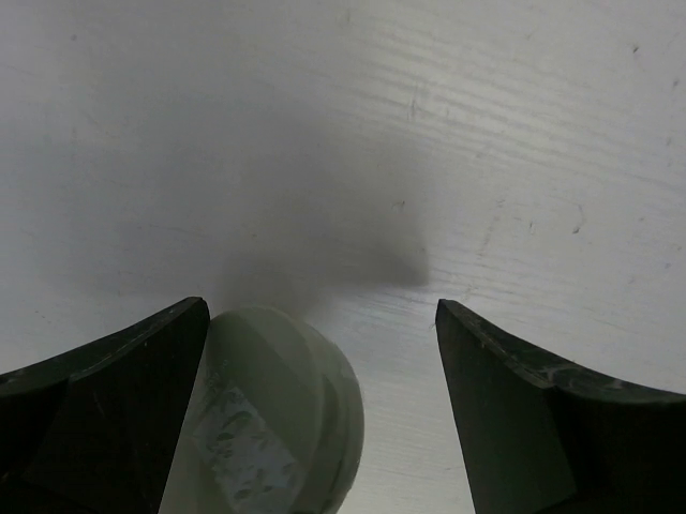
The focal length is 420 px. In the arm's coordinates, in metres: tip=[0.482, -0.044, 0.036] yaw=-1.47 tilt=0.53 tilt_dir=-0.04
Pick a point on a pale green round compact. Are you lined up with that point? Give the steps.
Pale green round compact: pixel (270, 441)
Where the gripper would land: (319, 308)
Error right in the picture ≈ -0.015 m
Error up in the picture ≈ -0.022 m
Picture right, in the arm's axes = (cos(yaw), sin(yaw)) = (cos(-1.47), sin(-1.47)) = (0.101, -0.995)
Picture up, in the arm's axes = (-sin(yaw), cos(yaw)) = (0.995, 0.101)
Move = error right * picture right + error up * picture up = -0.015 * (0.101, -0.995) + (-0.022) * (0.995, 0.101) = (-0.023, 0.013) m
New position = tip + move = (0.482, -0.044) + (-0.023, 0.013) = (0.459, -0.031) m
Distance to move = sqrt((-0.023)^2 + 0.013^2) = 0.026 m
Lined up (within 0.02 m)? 0.026 >= 0.02, so no
